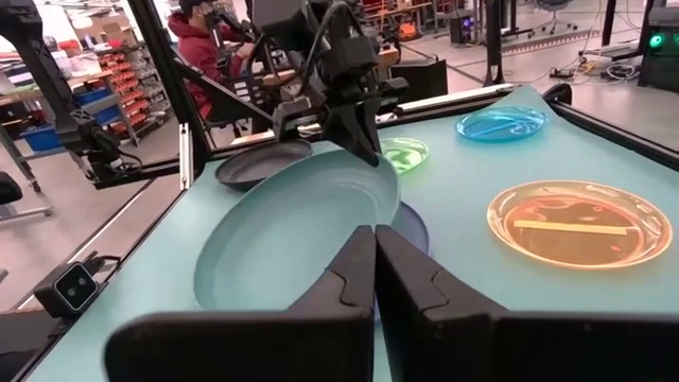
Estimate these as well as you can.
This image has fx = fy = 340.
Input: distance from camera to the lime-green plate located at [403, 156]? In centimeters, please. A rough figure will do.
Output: The depth is 60cm.
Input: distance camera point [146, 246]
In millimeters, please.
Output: The camera is 513mm from point [146, 246].
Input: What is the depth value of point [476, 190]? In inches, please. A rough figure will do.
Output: Somewhere near 18in.
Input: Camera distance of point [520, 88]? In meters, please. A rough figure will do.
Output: About 0.75m.
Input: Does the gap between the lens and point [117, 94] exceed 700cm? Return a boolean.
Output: false
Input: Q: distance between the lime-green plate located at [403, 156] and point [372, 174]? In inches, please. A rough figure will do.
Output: approx 8in
